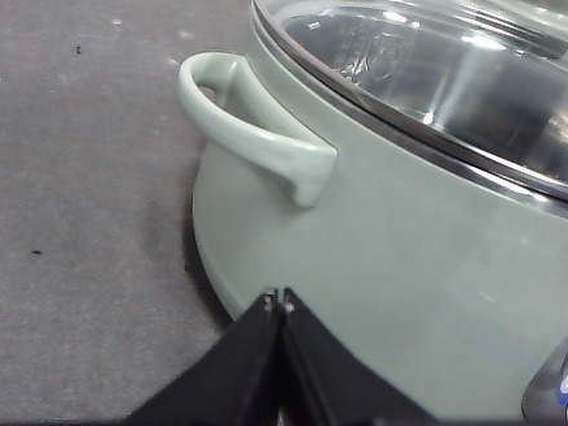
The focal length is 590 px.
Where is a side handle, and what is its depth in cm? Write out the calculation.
Pixel: (249, 124)
Edges: (187, 59), (320, 193)
Size in pixels = √((320 - 187)² + (193 - 59)²) = 189 px
Actual size ≈ 7.1 cm
Depth = focal length × actual size / size in pixels = 590 × 7.1 / 189 = 22.2 cm
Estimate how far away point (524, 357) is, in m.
0.21
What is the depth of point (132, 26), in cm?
55.4
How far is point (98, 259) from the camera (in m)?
0.30
